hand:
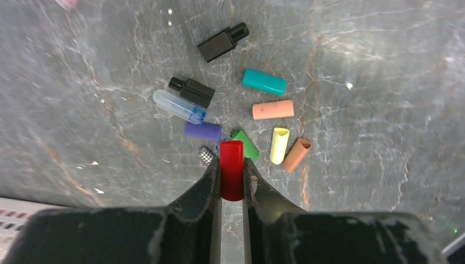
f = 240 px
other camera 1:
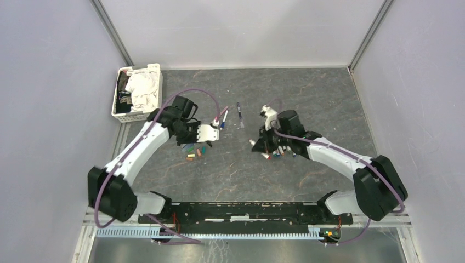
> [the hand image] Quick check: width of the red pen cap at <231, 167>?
0.4 inches.
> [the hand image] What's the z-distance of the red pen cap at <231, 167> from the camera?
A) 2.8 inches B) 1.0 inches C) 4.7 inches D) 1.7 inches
C) 4.7 inches
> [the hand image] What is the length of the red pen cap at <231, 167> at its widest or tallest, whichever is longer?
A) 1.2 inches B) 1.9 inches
A) 1.2 inches
